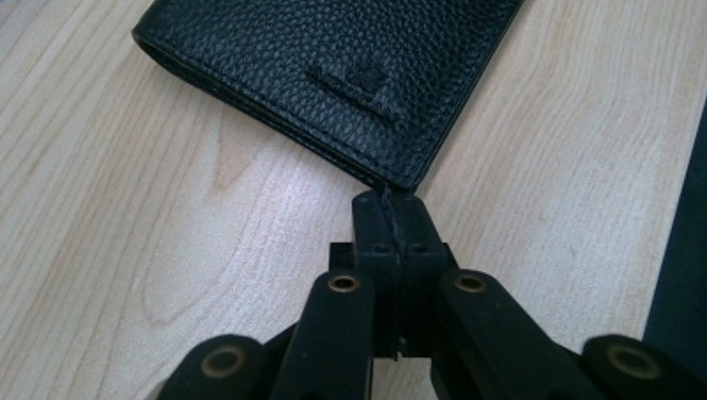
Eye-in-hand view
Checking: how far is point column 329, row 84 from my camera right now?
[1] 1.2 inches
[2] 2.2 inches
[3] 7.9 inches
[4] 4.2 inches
4

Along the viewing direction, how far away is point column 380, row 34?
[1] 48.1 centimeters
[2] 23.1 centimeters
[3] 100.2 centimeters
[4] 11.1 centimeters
4

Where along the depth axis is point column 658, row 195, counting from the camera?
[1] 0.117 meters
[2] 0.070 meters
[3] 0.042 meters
1

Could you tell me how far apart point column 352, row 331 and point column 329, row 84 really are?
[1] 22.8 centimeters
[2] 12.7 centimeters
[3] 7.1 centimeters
3

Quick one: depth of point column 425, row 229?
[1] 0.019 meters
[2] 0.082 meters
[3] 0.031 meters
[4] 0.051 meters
2

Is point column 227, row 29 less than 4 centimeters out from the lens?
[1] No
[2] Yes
1

